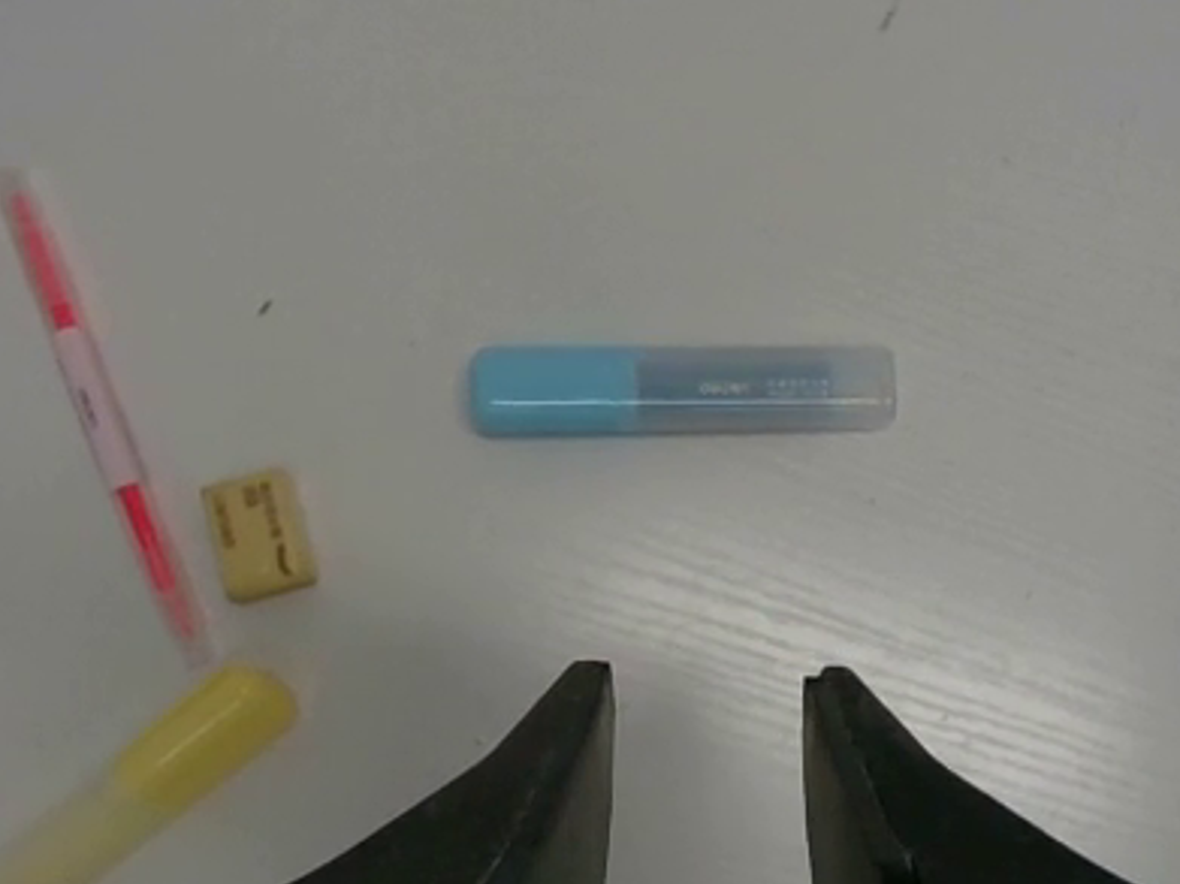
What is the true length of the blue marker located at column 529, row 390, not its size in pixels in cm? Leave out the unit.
11.7
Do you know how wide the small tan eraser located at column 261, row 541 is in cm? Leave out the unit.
2.4
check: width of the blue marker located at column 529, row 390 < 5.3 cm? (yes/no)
Yes
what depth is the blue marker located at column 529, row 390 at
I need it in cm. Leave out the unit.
32.1
